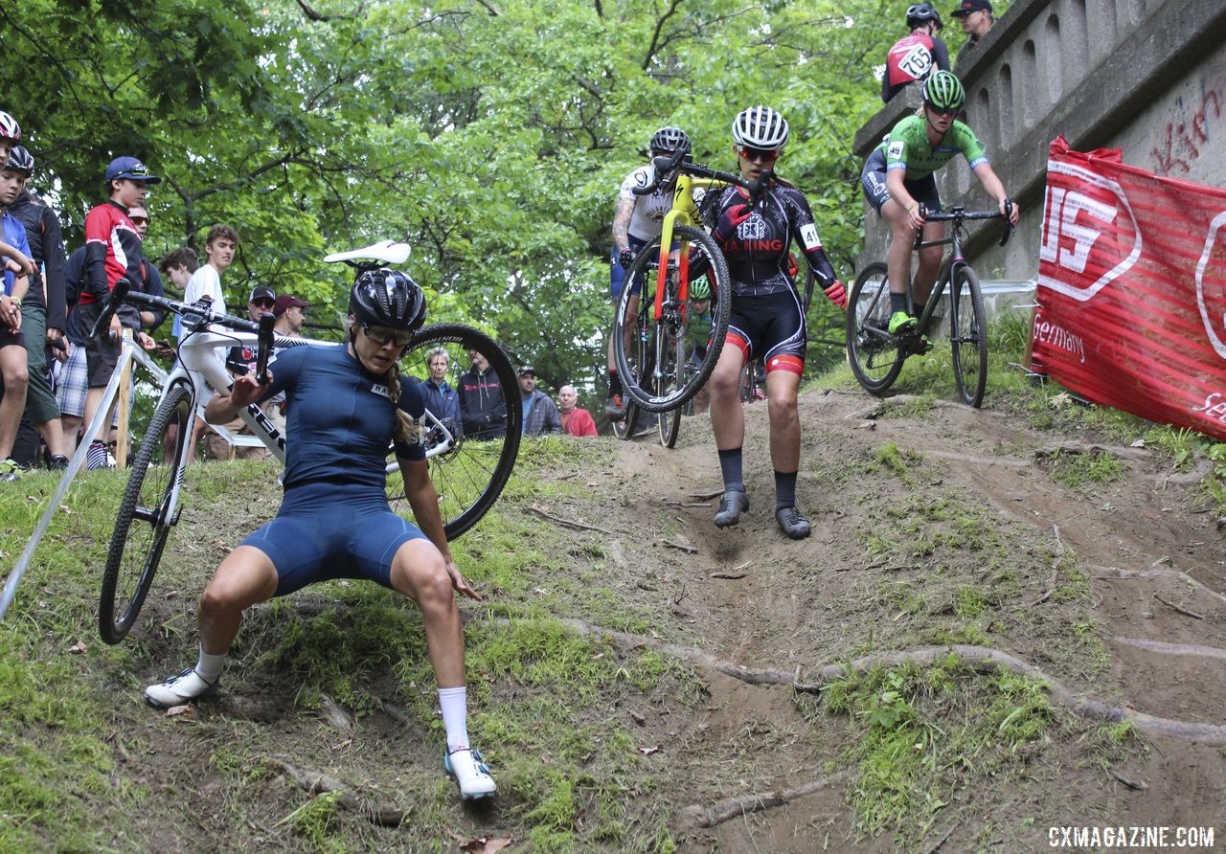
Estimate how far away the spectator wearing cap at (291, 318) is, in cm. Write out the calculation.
Opposite edges: (290, 294), (290, 336)
Actual size ~ 29.3 cm
Apparent size = 336 - 294 = 42 px
Focal length ~ 1200 px
Depth = focal length * actual size / apparent size = 1200 * 29.3 / 42 = 837.1 cm
